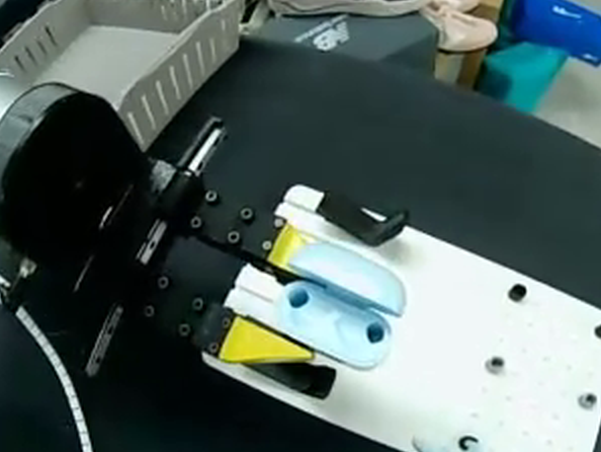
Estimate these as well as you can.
Depth comparison between the open case seen at (342, 305) and point (498, 43): which is farther?
I think point (498, 43).
Which one is farther, camera-wise: point (579, 15) or point (577, 209)?
Point (579, 15) is deeper.
Point (545, 21) is how far from the camera (inches)?
40.4 inches or so.
